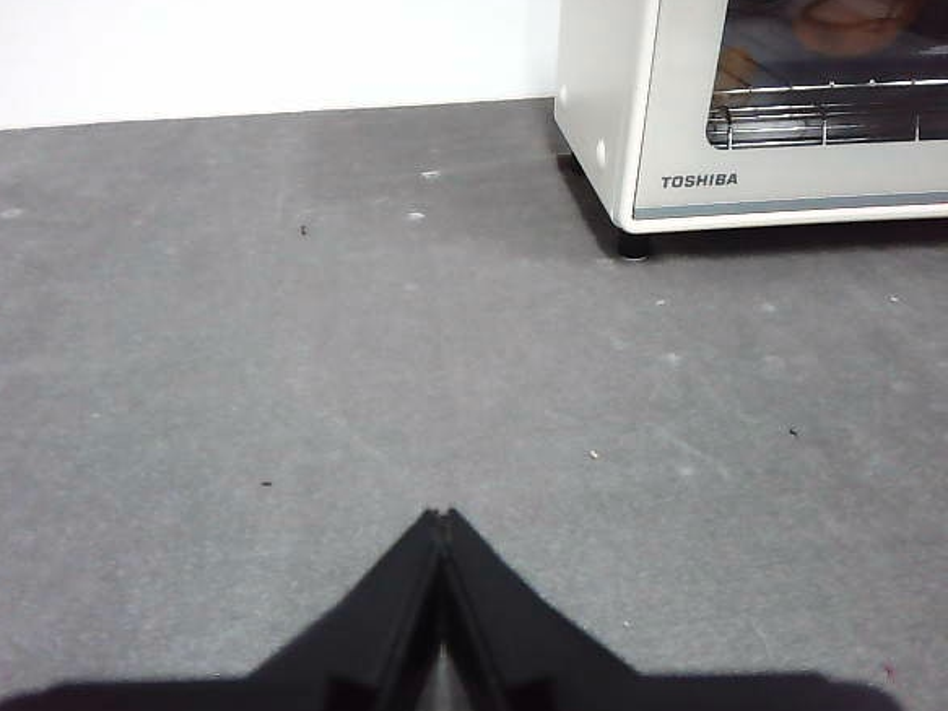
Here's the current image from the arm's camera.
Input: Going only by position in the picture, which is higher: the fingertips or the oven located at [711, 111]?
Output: the oven located at [711, 111]
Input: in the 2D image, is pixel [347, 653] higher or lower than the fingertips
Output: lower
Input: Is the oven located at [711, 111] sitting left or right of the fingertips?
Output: right
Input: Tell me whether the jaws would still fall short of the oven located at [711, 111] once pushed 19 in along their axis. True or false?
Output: false
